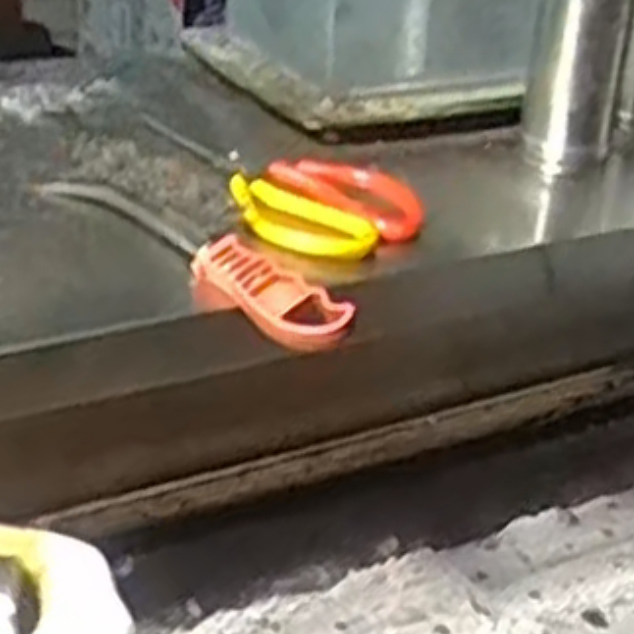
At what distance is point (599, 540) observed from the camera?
38.40 inches

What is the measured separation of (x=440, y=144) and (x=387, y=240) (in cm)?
19.4

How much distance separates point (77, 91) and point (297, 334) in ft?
1.187

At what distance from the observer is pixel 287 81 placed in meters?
0.926

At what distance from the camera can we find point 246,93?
926 millimetres

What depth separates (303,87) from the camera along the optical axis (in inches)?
35.93

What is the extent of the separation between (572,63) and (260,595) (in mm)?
410

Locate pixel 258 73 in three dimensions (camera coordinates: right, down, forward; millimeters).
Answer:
(-42, -174, 945)

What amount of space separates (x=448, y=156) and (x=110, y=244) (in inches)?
12.10

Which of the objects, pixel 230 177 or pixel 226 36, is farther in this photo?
pixel 226 36

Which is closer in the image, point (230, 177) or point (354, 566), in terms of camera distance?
point (230, 177)

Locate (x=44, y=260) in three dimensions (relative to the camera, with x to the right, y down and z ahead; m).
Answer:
(-0.145, -0.030, 0.699)

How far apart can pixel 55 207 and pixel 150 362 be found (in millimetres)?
139

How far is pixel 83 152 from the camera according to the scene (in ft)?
2.622

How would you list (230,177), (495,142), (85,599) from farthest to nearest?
(495,142)
(230,177)
(85,599)

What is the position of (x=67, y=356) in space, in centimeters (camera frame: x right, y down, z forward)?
(-12.4, 2.0, 64.9)

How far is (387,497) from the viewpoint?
0.932m

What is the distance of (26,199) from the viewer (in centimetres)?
75.9

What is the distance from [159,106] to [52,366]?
34.1cm

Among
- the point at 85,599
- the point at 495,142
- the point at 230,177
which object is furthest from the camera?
the point at 495,142

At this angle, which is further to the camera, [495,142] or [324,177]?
[495,142]

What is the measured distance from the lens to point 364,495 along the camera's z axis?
931 millimetres

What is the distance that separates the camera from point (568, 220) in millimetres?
905
